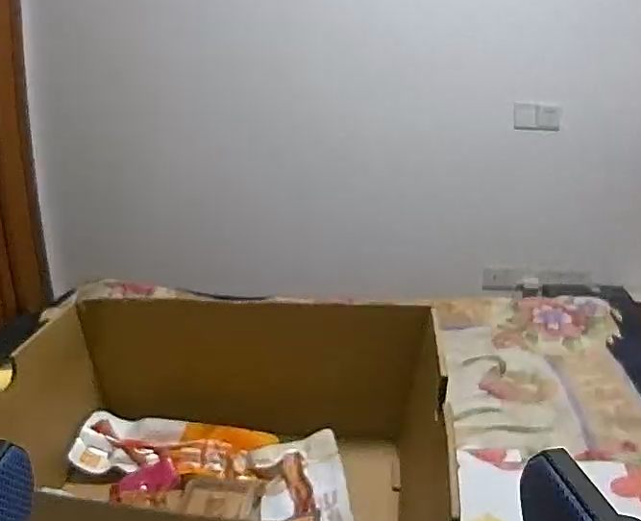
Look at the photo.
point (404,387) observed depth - 46.9 cm.
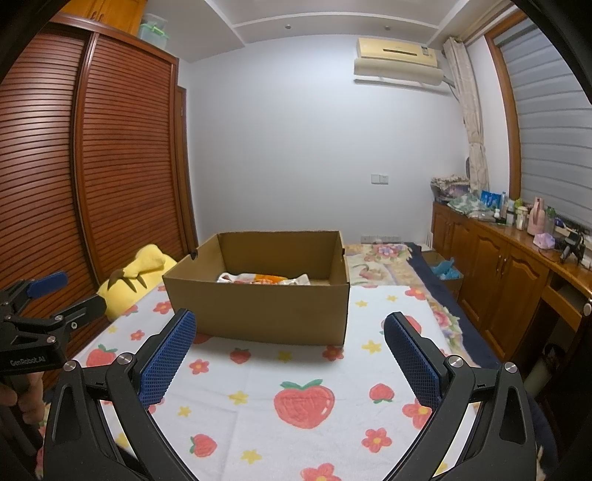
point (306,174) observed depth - 208.9 cm.
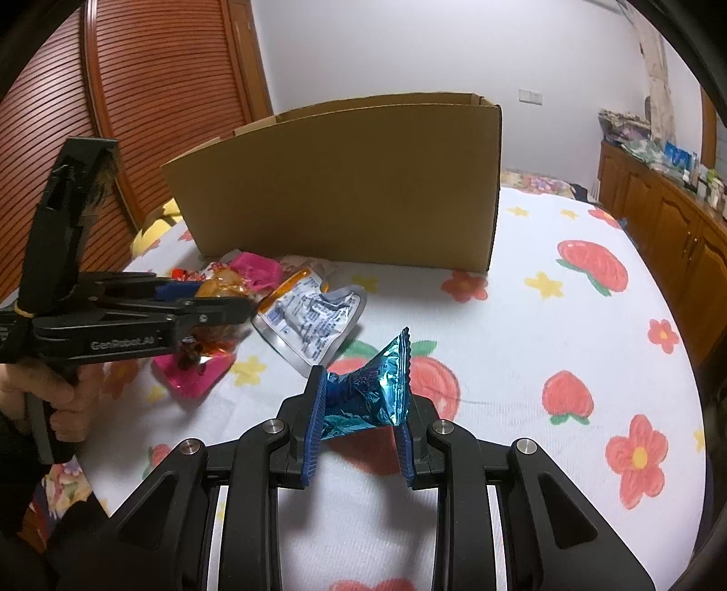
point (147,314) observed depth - 11.1 cm.
